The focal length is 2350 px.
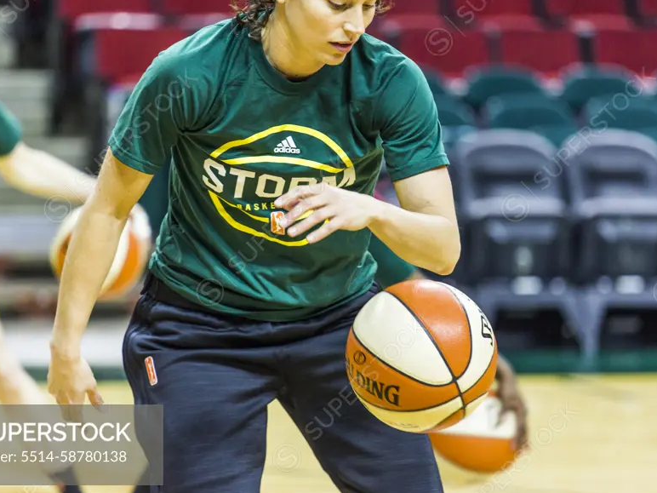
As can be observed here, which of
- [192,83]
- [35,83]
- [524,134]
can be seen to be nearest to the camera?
[192,83]

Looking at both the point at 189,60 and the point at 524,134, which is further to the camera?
the point at 524,134

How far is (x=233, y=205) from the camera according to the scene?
16.1ft

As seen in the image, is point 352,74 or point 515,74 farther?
point 515,74

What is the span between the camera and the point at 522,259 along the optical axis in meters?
15.2

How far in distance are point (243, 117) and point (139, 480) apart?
182cm

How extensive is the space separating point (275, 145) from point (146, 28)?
42.7 ft

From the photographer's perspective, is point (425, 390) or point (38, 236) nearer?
point (425, 390)

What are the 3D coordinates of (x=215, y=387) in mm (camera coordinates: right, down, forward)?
(-234, 293, 4885)

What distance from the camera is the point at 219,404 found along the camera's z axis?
4.85 metres

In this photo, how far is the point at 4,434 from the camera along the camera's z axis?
852cm

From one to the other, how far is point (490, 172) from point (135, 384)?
1054cm

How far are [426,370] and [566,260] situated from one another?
34.7 ft

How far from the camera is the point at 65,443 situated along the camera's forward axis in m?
7.30

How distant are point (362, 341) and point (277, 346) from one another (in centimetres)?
30

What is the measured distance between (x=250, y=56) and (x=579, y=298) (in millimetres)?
10544

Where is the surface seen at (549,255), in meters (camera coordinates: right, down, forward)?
(1.44, 0.06, 15.28)

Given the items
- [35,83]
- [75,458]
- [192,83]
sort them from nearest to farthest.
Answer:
[192,83] → [75,458] → [35,83]

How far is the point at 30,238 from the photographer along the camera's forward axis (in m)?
16.6

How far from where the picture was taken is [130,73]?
1764 cm

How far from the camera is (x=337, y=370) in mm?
5136

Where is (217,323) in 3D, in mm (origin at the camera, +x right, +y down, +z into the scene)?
(-238, 164, 5033)

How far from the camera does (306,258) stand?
5016 mm
